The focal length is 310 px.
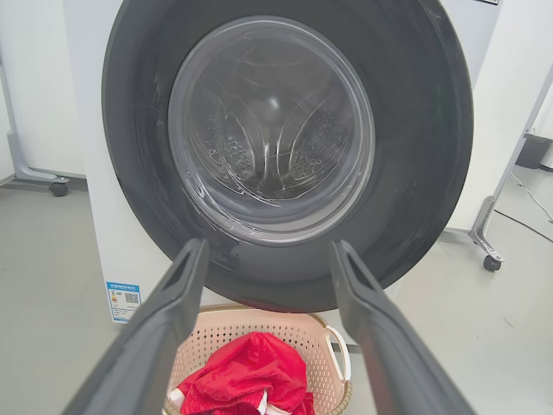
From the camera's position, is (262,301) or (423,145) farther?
(262,301)

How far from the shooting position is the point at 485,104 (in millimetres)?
910

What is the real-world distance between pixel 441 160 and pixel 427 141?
0.078ft

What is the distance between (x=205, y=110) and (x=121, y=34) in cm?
13.5

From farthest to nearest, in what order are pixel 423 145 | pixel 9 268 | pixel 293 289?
1. pixel 9 268
2. pixel 293 289
3. pixel 423 145

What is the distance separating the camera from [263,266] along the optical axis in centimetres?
43.4

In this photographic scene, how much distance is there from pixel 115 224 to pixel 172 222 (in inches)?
3.88

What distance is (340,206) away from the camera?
0.432 meters

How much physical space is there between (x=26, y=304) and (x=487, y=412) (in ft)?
2.913

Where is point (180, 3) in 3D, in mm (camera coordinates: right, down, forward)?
(-103, -219, 313)

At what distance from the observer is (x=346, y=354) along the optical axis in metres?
0.443

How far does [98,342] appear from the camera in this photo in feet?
1.786

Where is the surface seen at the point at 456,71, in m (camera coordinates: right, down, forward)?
(0.159, -0.120, 0.263)

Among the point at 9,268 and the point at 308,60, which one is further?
the point at 9,268

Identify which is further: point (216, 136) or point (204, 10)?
point (216, 136)

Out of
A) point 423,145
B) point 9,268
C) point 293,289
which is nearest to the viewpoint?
point 423,145

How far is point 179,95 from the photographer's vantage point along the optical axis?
389 mm

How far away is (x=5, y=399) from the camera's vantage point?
43.3cm

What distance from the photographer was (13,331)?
52.9cm

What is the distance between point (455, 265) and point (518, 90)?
0.570 meters

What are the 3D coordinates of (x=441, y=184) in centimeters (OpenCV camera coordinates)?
(16.7, -2.3, 30.7)

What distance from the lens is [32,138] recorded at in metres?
0.893

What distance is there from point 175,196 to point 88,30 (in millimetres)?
230
